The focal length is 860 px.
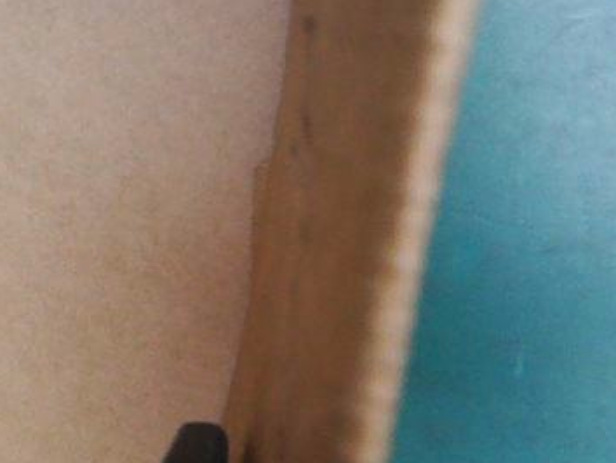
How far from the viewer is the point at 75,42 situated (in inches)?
5.65

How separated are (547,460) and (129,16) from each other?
0.106 m

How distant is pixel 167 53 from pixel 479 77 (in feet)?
0.168

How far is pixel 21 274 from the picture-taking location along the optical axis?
15.3cm

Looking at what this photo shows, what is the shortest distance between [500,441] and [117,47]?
0.097m

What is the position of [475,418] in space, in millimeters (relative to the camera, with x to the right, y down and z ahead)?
(30, 34, 157)

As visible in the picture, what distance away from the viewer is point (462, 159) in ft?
0.485

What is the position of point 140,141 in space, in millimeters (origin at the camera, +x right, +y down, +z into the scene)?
(-29, -15, 146)

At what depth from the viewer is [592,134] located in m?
0.145

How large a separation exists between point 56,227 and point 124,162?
0.018 metres

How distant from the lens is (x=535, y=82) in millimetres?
144

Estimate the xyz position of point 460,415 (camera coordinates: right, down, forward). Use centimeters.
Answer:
(2.7, 3.3, 15.7)

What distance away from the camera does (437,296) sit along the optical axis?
15.3 centimetres

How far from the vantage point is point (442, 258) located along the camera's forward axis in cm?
15.2

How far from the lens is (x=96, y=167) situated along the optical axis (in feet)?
0.484

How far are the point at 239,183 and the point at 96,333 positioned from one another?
0.128 ft

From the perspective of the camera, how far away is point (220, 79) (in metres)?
0.142
